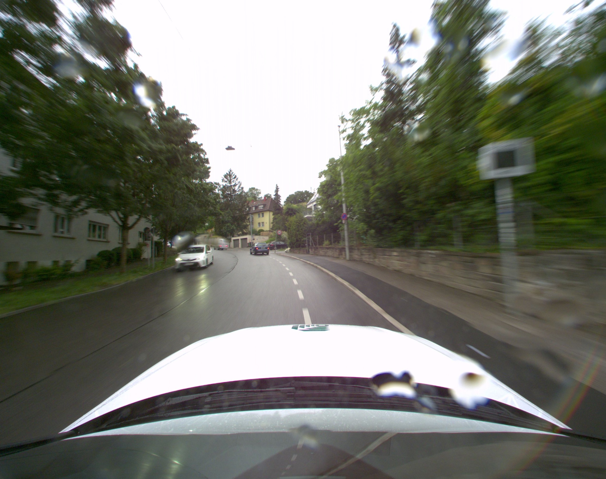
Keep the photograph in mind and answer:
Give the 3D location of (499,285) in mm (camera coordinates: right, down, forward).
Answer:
(3936, 953, 4650)

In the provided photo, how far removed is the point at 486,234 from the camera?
547 cm

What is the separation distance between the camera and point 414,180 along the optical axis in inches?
255

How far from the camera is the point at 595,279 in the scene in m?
3.85

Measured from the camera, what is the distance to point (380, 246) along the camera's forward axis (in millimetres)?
10517

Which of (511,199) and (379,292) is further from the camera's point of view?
(379,292)

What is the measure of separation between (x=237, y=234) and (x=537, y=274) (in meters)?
69.0

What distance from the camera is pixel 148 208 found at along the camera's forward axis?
14.2 m

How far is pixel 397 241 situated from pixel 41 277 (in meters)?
17.3

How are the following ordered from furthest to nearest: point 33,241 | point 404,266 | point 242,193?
point 242,193
point 33,241
point 404,266

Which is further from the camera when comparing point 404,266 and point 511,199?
point 404,266

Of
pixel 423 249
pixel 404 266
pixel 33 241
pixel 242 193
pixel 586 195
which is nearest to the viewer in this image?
pixel 586 195

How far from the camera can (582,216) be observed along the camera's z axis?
14.4 ft

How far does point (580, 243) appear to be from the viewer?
13.4 ft

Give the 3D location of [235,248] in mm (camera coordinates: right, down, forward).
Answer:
(-17099, 2404, 53963)

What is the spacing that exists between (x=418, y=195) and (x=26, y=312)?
38.7 feet

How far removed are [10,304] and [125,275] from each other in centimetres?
506

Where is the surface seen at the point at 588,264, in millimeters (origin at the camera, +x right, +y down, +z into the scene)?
(4824, 448, 3896)

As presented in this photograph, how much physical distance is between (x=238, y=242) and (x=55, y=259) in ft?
144

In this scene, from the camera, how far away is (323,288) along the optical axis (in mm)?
7046

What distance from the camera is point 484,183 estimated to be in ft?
15.3

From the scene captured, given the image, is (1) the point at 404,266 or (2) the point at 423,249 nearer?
(2) the point at 423,249

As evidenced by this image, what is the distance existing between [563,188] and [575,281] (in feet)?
5.51
